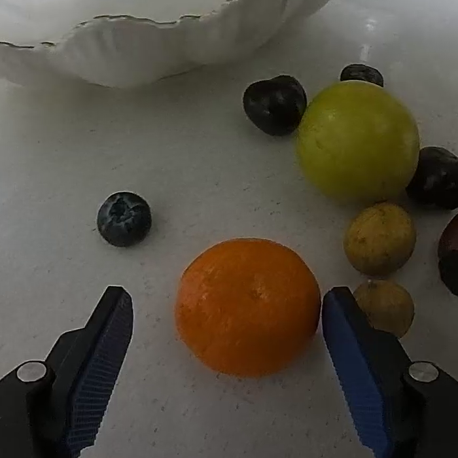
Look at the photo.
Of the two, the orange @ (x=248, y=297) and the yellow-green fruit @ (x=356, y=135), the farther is the yellow-green fruit.
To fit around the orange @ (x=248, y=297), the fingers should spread 43 mm.
